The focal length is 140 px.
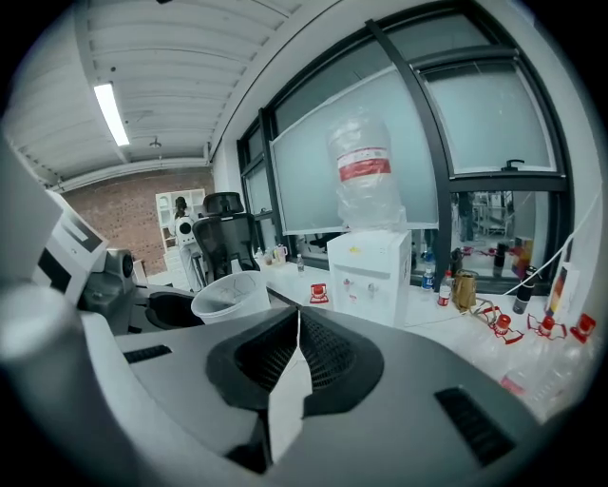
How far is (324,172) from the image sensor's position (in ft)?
4.088

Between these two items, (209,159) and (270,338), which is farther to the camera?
(209,159)

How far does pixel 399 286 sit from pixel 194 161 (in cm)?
376.3

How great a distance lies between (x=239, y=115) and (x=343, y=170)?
2.228 meters

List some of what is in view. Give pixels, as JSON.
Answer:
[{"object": "white trash bin", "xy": [230, 298]}]

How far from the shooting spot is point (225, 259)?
3.630ft

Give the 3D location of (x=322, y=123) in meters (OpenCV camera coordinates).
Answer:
(0.173, -1.090, 1.110)

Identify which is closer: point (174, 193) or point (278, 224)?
point (278, 224)

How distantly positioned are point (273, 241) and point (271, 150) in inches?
52.53

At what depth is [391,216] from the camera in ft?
1.590

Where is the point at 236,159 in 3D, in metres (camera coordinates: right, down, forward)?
(-1.236, -1.484, 2.275)

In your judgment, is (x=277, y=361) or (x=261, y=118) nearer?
(x=277, y=361)

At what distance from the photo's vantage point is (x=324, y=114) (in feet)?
3.509

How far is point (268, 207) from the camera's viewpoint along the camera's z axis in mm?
2008

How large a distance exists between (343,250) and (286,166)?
1420 millimetres

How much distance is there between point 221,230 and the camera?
1.048 metres

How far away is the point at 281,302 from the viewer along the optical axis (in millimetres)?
1598

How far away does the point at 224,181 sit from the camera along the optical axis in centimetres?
230.1
